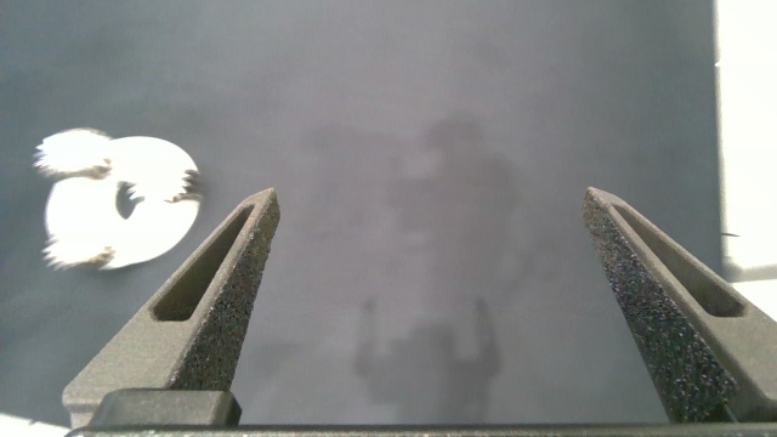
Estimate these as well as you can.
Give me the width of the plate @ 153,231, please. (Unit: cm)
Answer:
16.6 centimeters
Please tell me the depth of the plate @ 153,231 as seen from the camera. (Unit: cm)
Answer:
40.2 centimeters
